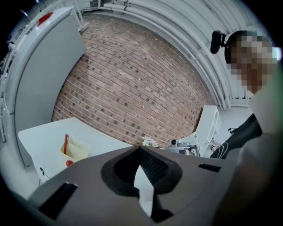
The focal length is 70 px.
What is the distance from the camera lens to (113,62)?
63.9 centimetres

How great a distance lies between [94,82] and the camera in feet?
1.986

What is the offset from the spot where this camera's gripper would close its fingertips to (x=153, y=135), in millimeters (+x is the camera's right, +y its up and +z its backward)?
(155, -249, -744)

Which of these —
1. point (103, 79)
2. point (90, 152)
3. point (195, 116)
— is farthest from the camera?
point (195, 116)

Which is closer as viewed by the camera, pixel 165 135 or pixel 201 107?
pixel 165 135

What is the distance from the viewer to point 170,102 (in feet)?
2.922

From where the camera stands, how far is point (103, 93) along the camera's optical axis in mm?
649

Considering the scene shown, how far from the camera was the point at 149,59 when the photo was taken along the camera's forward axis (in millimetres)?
757

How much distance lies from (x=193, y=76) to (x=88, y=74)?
1717 mm

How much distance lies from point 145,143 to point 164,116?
457 mm

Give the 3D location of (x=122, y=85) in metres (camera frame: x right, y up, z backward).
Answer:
(-0.208, 0.305, -0.696)

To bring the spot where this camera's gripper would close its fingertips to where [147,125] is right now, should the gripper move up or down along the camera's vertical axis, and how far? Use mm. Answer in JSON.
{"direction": "down", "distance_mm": 107}

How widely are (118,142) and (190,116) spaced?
123.2cm

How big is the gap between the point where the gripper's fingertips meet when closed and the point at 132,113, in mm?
655

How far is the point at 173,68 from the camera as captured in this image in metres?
0.870

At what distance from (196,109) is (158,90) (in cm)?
95.6

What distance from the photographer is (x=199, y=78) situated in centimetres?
109.7

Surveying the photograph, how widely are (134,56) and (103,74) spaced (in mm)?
451

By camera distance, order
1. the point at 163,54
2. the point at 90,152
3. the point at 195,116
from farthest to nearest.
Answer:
the point at 195,116 → the point at 163,54 → the point at 90,152

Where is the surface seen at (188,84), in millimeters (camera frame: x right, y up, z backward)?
(823, 499, -982)

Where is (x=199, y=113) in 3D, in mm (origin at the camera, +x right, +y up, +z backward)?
(1223, -20, -1138)

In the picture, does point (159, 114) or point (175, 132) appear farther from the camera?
point (175, 132)

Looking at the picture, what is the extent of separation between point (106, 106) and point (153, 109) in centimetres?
55.4

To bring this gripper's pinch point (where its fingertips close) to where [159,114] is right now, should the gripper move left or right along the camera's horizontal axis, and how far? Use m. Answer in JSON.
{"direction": "right", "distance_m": 0.228}

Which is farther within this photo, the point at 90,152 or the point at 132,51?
the point at 132,51

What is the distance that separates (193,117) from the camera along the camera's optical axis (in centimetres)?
107.5

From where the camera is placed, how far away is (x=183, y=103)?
0.967 m
